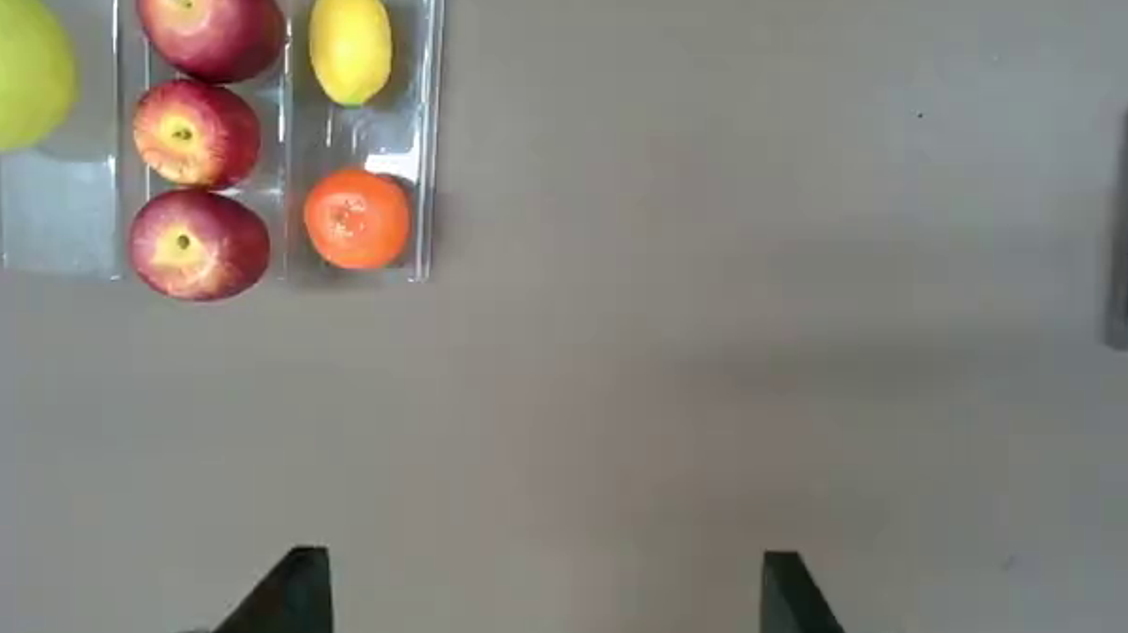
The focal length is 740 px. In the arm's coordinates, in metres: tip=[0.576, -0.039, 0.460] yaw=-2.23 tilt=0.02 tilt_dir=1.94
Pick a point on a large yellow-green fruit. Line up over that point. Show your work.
Large yellow-green fruit: pixel (19, 59)
Spot straight below the gripper: (595, 303)
Gap right in the image ~ -0.303 m
Gap up in the image ~ 0.159 m
Image right, in the arm's axes = (cos(yaw), sin(yaw)) = (cos(-2.23), sin(-2.23)) = (-0.612, -0.790)
Image up, in the arm's axes = (-sin(yaw), cos(yaw)) = (0.790, -0.612)
Move = gap right * image right + gap up * image up = -0.303 * (-0.612, -0.790) + 0.159 * (0.790, -0.612) = (0.311, 0.142) m
Goal = tip + move = (0.576, -0.039) + (0.311, 0.142) = (0.887, 0.103) m
Length of the move = sqrt(0.311**2 + 0.142**2) = 0.342 m
Already lined up (within 0.02 m)? 0.342 >= 0.02, so no
